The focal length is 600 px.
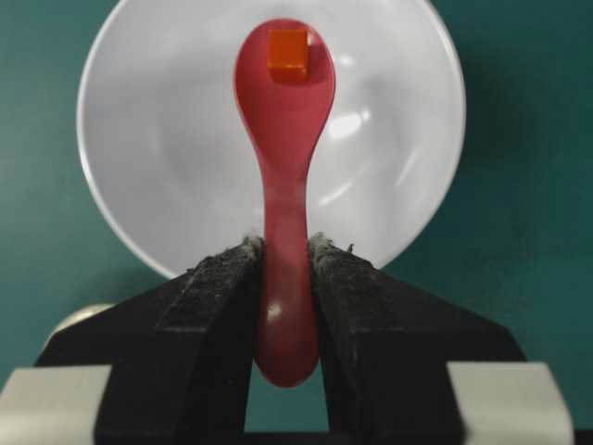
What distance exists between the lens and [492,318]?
287 mm

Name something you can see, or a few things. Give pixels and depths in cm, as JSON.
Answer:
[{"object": "pink-red spoon", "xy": [284, 149], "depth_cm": 17.0}]

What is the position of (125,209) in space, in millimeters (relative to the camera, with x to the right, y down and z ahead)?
(-67, -8, 242)

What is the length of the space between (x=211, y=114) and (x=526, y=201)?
0.160 metres

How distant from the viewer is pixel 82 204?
1.013 feet

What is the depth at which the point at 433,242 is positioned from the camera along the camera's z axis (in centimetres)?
29.4

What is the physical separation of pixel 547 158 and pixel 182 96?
18.0 centimetres

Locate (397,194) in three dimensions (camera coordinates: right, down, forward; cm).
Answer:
(4.5, -1.6, 25.6)

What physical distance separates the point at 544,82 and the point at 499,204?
6.7 centimetres

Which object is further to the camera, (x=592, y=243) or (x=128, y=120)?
(x=592, y=243)

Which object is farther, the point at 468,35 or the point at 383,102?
the point at 468,35

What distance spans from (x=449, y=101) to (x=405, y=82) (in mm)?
33

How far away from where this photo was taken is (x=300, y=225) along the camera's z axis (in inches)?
6.44

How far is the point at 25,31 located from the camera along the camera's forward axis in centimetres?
32.5

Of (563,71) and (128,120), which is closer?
(128,120)

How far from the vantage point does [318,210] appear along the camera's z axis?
0.283 metres

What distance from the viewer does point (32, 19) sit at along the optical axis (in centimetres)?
32.6

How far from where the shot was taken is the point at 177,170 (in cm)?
28.0
